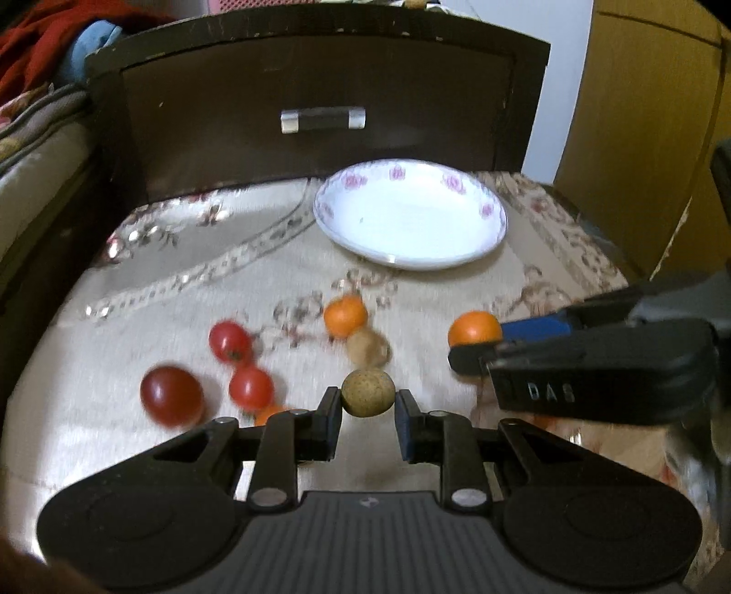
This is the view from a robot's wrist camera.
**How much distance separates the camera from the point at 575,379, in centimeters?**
9.7 centimeters

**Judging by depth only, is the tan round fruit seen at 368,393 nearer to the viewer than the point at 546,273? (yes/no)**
Yes

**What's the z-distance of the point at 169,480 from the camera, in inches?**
2.2 inches

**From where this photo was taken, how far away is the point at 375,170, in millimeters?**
352 millimeters

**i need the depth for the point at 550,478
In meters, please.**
0.060 meters

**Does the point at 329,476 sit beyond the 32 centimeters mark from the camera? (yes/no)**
No

